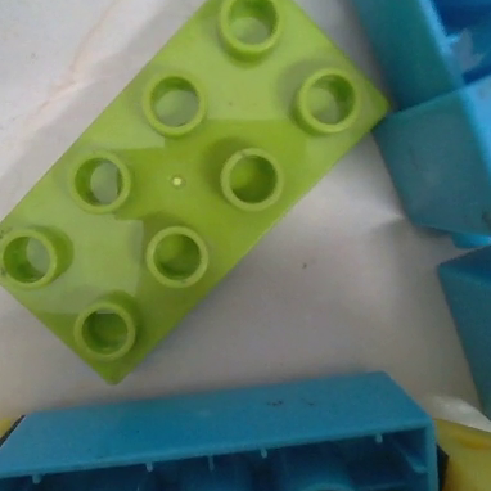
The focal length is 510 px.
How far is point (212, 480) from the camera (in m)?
0.072
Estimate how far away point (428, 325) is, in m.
0.091
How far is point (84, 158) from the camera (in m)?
0.074
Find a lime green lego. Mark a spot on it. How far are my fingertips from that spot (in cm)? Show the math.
Where the fingertips would meet: at (214, 443), depth ≈ 9.4 cm
Lime green lego: at (249, 104), depth ≈ 7.7 cm
Ahead = object depth − fingertip depth = 7.7 − 9.4 = -1.7 cm
Right of the fingertips ≈ 0.5 cm
Down from the fingertips ≈ -5.8 cm
Total distance = √(ahead² + right² + down²) = √((-1.7)² + 0.5² + (-5.8)²) = 6.1 cm
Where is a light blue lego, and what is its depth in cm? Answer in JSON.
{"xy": [310, 471], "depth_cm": 7.1}
